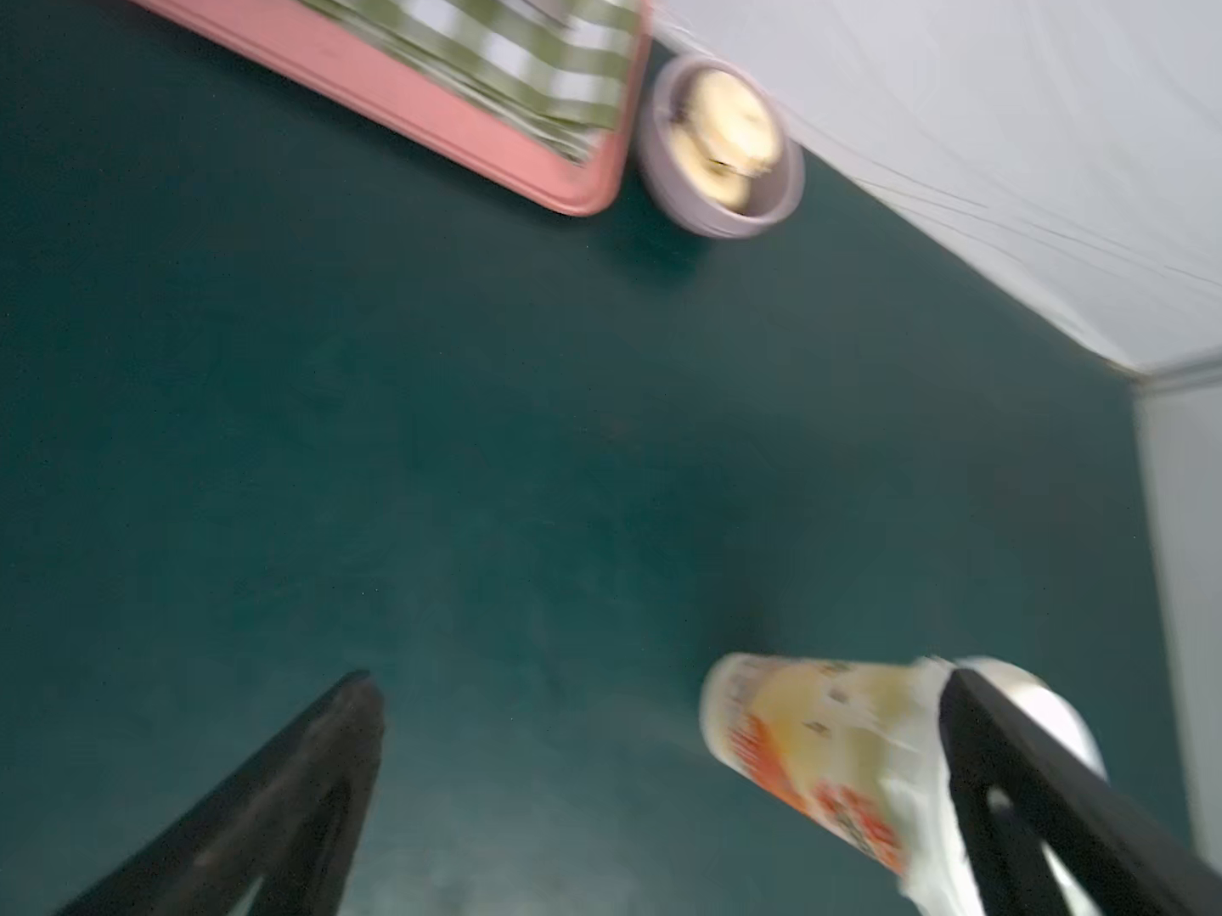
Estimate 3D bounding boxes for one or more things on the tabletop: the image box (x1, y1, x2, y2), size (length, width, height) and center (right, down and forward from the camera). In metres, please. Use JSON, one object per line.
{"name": "small pink bowl", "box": [636, 54, 804, 239], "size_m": [0.115, 0.103, 0.069], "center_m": [0.062, -0.183, 0.374]}

